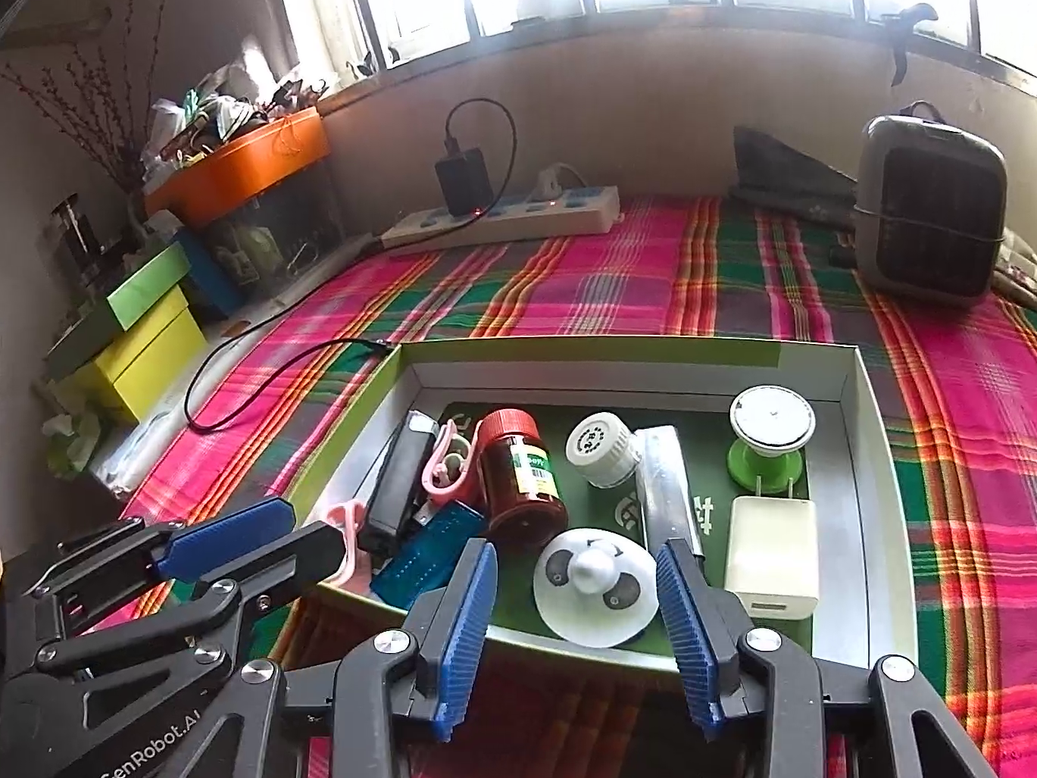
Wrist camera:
**Question:** From the camera's view, which side of the white charger block located at (774,543) should I push, right or left, to slide it toward the white round cap located at (602,448)?
**Answer:** right

**Question:** Camera's view: is rightward or leftward the way to push the white charger block located at (774,543) so it ends up touching the white round cap located at (602,448)?
**Answer:** leftward

**Question:** Measured horizontally, which side edge of the photo is a shorter distance from the green-rimmed box located at (682,382): right or left?
**Answer:** right

